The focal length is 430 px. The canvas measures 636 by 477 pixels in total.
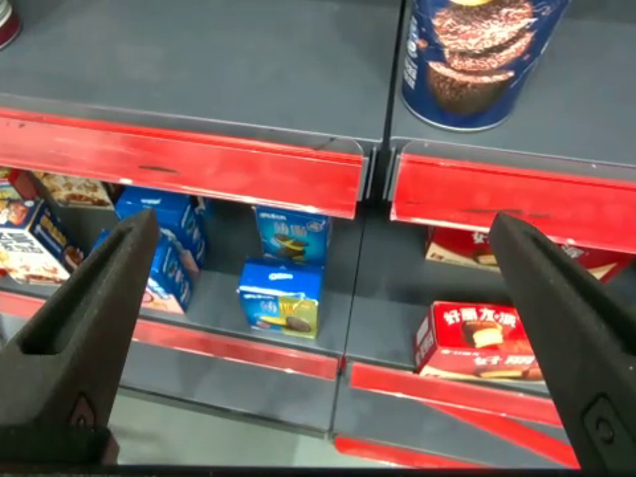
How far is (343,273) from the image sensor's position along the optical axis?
2.262ft

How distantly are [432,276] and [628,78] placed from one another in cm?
42.7

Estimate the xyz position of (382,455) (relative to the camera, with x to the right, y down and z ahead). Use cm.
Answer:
(14.1, 48.4, 97.9)

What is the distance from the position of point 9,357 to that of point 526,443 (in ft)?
3.407

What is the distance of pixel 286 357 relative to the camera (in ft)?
2.096

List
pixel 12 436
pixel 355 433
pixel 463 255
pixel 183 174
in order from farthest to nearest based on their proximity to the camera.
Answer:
pixel 355 433 > pixel 463 255 > pixel 183 174 > pixel 12 436

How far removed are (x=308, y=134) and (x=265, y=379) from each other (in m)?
0.808

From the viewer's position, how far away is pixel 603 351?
0.269ft

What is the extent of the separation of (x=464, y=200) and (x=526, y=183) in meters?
0.037

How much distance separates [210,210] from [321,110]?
48.8cm

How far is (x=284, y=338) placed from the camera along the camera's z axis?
63.1cm

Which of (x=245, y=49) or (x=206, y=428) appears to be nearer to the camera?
(x=245, y=49)

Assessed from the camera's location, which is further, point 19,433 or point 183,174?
point 183,174

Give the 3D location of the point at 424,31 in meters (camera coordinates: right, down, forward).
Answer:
(0.057, -0.112, 0.235)

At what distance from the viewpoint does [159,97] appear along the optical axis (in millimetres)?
280

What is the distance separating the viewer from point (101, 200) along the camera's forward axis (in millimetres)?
705

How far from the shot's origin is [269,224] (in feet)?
2.017

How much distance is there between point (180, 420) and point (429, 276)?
795 mm

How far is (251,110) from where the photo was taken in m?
0.276

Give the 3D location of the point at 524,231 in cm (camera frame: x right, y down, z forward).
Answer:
(5.2, -0.2, 11.3)

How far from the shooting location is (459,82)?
0.812 feet

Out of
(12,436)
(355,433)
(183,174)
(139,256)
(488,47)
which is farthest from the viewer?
(355,433)

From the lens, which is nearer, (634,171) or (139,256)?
(139,256)
